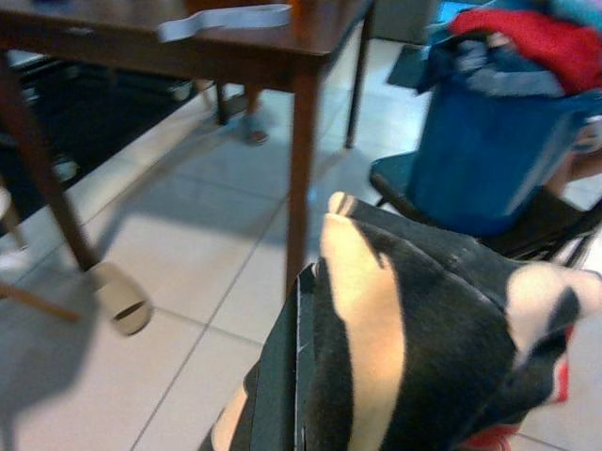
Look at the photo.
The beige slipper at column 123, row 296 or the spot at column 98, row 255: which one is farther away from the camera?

The spot at column 98, row 255 is deeper.

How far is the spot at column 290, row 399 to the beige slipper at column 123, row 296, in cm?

They're about 117.4 centimeters apart.

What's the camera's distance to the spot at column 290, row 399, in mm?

Around 68 millimeters.

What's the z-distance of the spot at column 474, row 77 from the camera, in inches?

22.0 inches or so.

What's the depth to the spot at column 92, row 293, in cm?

114.2 centimeters or so.

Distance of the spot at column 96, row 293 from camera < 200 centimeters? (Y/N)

Y

